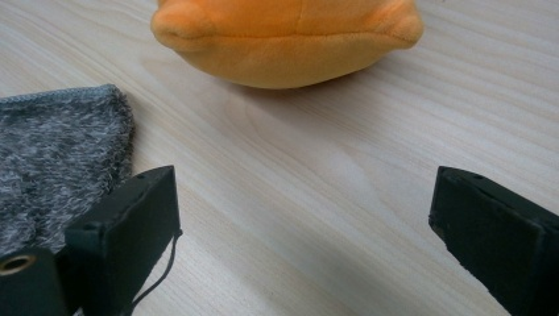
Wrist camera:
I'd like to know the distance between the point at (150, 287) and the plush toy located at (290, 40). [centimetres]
14.2
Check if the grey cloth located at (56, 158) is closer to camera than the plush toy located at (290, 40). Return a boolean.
false
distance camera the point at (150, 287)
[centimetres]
15.1
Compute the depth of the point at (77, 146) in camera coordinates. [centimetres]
17.1
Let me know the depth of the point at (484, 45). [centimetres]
17.5
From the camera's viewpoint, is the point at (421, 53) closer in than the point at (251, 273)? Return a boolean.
false
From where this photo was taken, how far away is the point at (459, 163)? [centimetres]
15.1
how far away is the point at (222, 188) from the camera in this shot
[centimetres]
16.5
